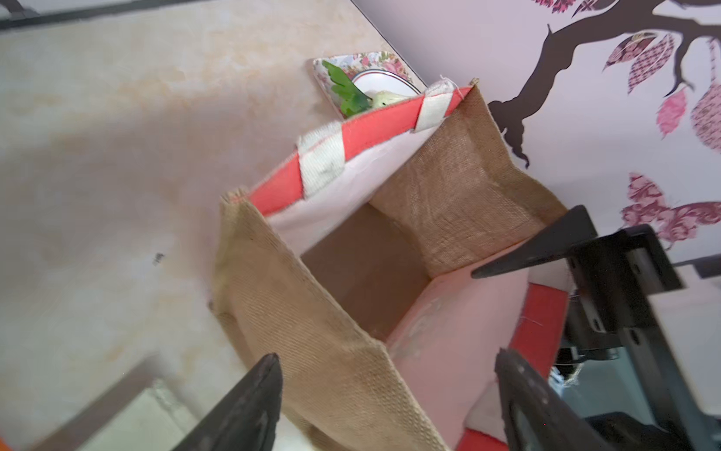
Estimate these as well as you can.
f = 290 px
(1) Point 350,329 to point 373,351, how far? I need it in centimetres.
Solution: Approximately 1.4 centimetres
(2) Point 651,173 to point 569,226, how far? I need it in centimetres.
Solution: Approximately 57.6 centimetres
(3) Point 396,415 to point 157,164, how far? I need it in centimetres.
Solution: Approximately 36.4 centimetres
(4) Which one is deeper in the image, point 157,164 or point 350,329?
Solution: Point 157,164
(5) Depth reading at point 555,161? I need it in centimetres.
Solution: Approximately 62.0 centimetres
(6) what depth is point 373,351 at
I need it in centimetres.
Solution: Approximately 14.2 centimetres
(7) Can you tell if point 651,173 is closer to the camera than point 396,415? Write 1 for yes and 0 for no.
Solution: 0
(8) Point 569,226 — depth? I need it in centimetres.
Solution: Approximately 17.0 centimetres
